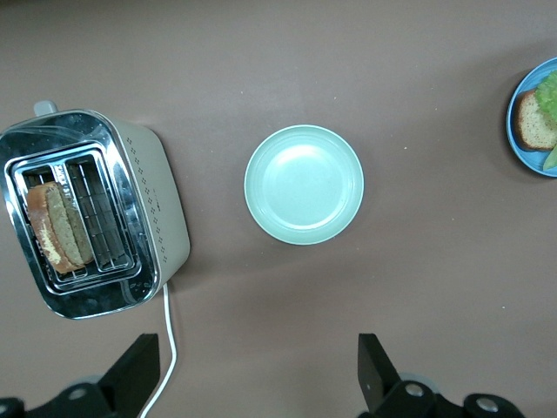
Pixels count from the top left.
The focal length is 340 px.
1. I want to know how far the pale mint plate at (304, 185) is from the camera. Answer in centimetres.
Roughly 57.6 cm
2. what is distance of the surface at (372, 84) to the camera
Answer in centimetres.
Roughly 56.5 cm
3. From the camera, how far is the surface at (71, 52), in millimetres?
Roughly 545 mm
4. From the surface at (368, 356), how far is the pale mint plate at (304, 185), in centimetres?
Roughly 45.8 cm
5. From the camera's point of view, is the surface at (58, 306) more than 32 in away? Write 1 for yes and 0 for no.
0
